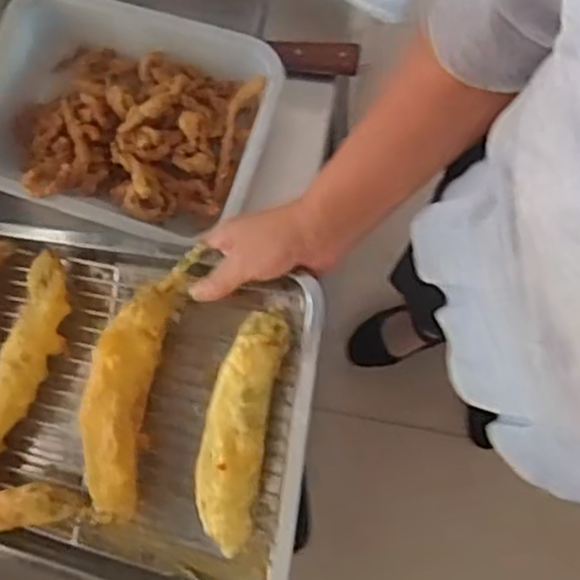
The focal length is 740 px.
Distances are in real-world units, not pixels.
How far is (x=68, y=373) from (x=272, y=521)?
21.7 cm

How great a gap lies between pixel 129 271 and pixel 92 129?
144 mm

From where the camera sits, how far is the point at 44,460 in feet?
2.241

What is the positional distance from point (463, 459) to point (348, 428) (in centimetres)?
20.8

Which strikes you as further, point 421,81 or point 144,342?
point 144,342

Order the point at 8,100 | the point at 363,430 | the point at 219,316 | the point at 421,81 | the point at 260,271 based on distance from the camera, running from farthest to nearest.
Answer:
the point at 363,430, the point at 8,100, the point at 219,316, the point at 260,271, the point at 421,81

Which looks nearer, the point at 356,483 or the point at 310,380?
the point at 310,380

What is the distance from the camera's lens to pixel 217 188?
67.5 cm

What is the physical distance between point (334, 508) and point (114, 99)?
3.389 feet

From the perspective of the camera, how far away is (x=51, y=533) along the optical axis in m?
0.653

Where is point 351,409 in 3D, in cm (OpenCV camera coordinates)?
(10.9, 21.4, 143.3)

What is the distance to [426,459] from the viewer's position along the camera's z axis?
1.437m

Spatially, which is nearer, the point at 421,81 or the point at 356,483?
the point at 421,81

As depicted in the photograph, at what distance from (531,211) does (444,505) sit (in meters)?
1.208

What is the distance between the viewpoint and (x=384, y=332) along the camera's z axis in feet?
4.582

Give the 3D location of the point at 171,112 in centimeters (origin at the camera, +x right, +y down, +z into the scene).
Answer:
(-11.2, -16.8, 67.1)

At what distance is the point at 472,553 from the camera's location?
147.5 cm

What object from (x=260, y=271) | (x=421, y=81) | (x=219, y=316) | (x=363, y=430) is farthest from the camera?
(x=363, y=430)

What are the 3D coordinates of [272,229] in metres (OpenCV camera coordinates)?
(-0.014, -0.047, 0.555)

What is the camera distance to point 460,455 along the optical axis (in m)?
1.415

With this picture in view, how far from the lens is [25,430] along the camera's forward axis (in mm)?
678

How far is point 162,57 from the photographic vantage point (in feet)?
2.315

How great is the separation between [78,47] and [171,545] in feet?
1.591
